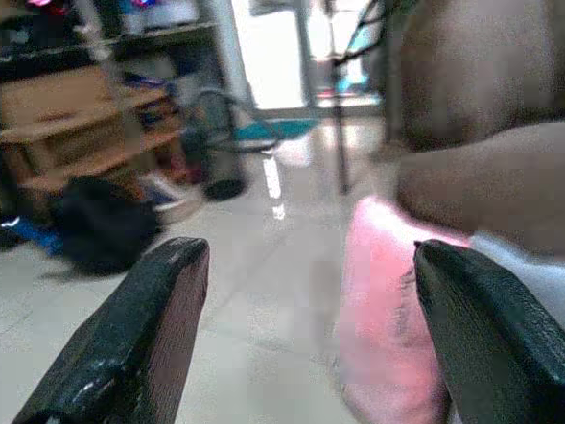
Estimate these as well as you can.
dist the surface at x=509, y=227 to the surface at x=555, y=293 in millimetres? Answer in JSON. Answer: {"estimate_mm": 123}
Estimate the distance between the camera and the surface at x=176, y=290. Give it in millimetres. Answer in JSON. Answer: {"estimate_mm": 74}
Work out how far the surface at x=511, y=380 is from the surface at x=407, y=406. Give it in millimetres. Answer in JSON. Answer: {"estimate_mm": 573}
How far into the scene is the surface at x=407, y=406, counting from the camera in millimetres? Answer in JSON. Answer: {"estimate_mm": 556}
